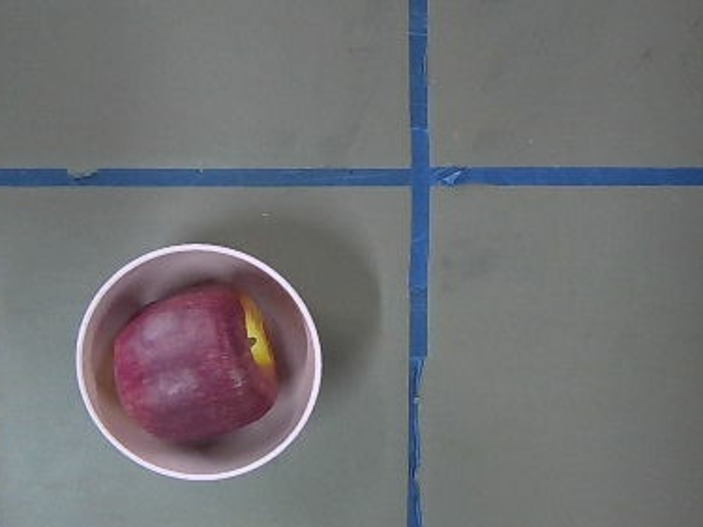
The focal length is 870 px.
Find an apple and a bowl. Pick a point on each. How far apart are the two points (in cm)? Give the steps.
Apple: at (195, 370), depth ≈ 42.6 cm
Bowl: at (162, 272), depth ≈ 46.1 cm
Offset across the image ≈ 5.4 cm
Depth offset = 46.1 - 42.6 = 3.5 cm
Straight-line distance = sqrt(offset across the image^2 + depth offset^2) = sqrt(5.4^2 + 3.5^2) = 6.4 cm
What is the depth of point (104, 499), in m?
0.492
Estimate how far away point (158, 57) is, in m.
0.459
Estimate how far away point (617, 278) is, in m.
0.485
